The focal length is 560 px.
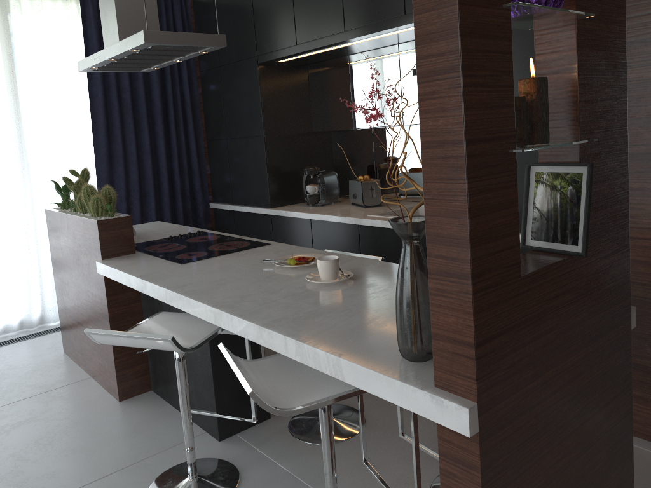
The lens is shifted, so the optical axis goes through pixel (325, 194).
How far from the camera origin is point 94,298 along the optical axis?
9.96 ft

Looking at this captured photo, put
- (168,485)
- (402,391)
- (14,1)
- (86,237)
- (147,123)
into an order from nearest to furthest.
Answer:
1. (402,391)
2. (168,485)
3. (86,237)
4. (14,1)
5. (147,123)

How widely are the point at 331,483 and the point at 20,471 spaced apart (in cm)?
151

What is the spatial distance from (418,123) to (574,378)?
8.30 feet

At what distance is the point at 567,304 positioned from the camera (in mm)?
1340

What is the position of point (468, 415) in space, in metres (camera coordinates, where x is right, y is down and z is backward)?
(0.28, 0.44, -1.10)

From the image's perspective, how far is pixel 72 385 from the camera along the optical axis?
126 inches

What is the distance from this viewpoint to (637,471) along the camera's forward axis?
2055 mm

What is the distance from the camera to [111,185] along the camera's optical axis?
456 cm

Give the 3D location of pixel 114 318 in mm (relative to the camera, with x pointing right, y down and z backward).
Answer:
(-1092, 641, -2900)

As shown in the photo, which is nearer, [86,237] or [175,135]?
[86,237]

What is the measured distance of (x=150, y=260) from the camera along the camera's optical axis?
2.74 metres

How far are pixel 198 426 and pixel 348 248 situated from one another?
150cm

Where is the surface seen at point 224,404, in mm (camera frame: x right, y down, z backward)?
(-448, 931, -2482)

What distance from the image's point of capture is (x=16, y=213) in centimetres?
419

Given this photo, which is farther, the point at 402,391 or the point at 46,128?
the point at 46,128

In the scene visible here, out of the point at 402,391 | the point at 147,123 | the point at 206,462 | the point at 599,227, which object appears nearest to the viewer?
the point at 402,391

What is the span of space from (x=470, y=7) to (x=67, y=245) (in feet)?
9.72

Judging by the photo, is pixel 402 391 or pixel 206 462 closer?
pixel 402 391

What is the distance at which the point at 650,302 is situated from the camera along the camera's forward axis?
2161 mm

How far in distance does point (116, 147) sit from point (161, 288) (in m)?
2.69

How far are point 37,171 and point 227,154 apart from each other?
1.45 m

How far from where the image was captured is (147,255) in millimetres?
2887
